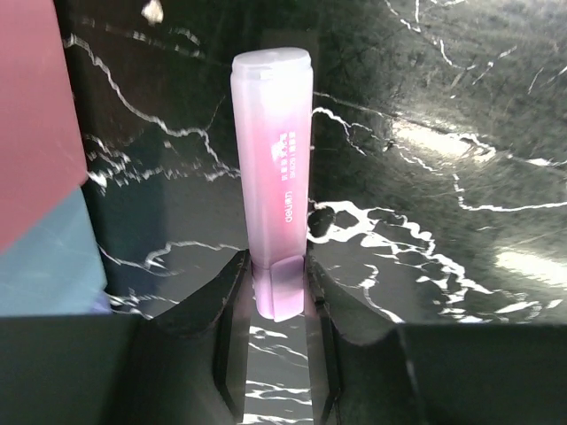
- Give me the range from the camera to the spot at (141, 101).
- 5.0 inches
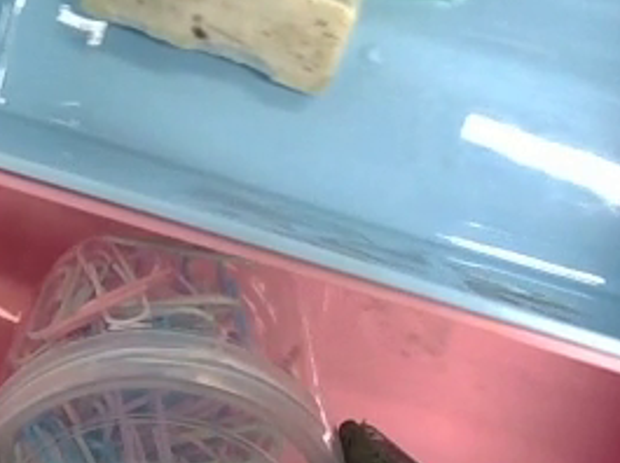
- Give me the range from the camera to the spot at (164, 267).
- 5.8 inches
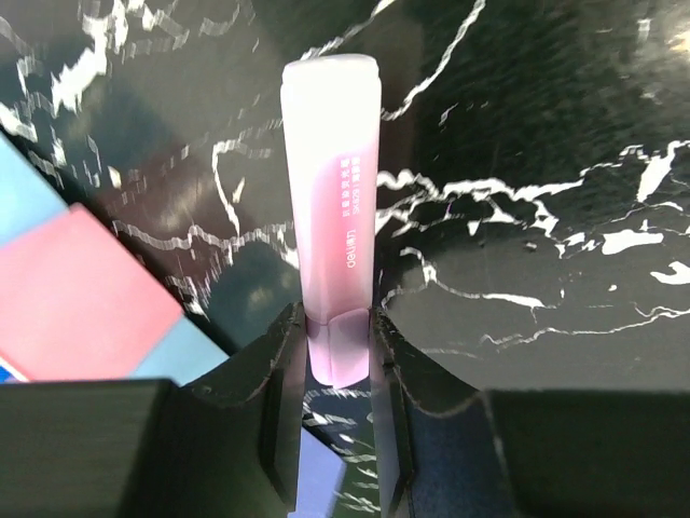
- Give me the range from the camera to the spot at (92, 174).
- 7.4 inches
